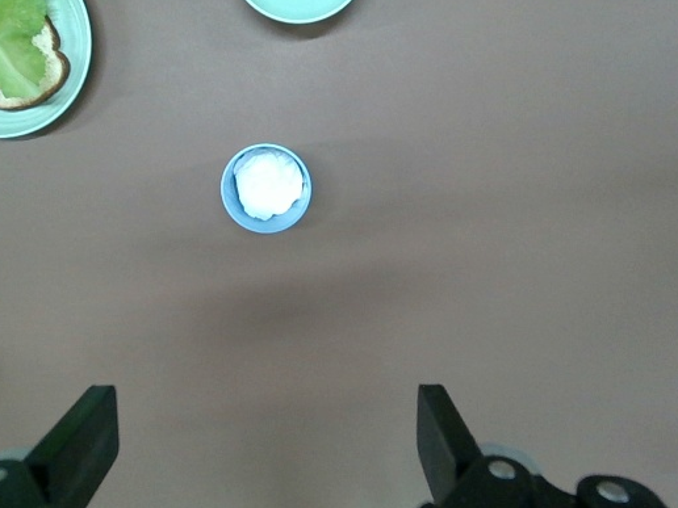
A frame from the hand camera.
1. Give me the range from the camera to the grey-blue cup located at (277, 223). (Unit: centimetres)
51.0cm.
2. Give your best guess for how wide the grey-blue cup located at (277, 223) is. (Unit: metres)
0.089m.
